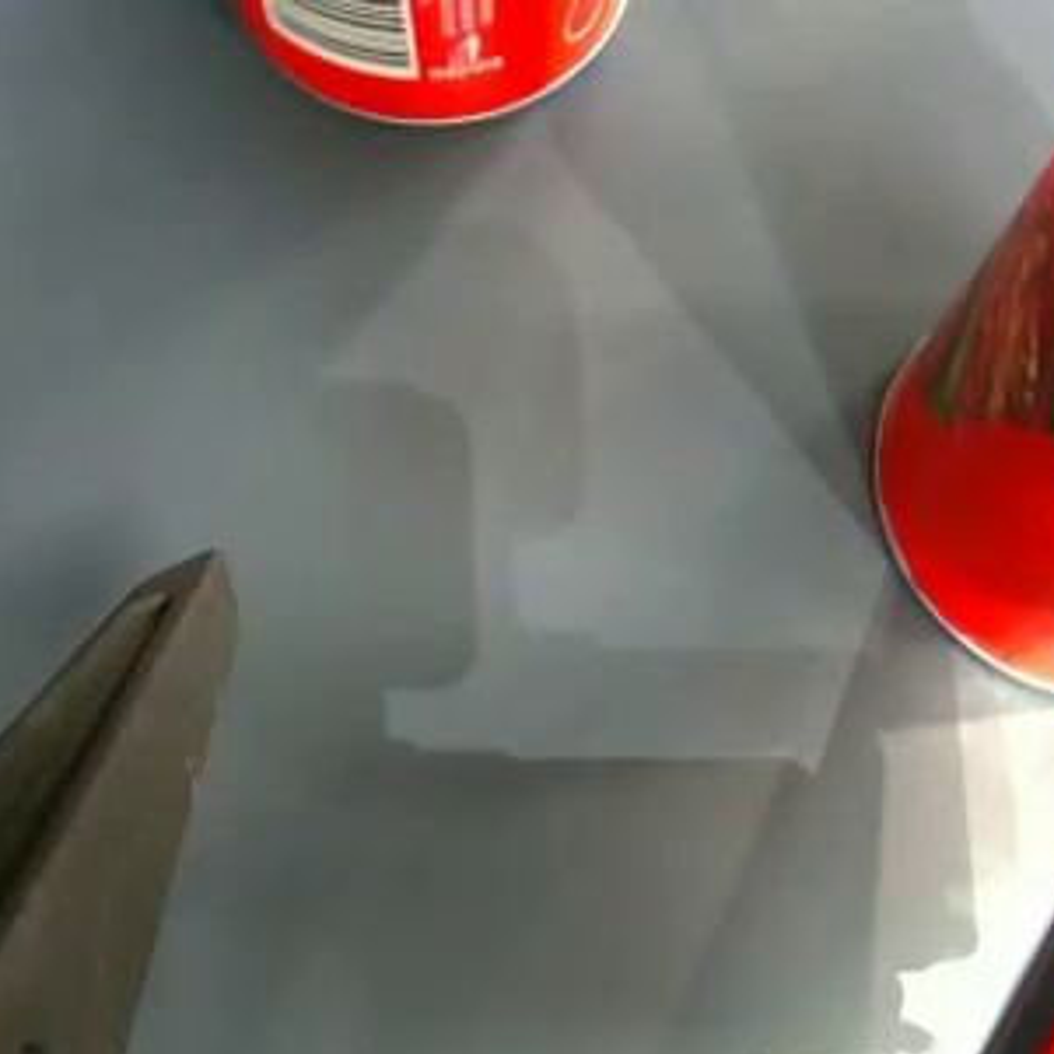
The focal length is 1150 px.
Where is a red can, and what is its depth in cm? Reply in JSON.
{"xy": [428, 64], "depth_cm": 17.2}
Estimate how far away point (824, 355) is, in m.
0.18
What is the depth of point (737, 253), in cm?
18.8
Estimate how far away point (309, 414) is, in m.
0.18
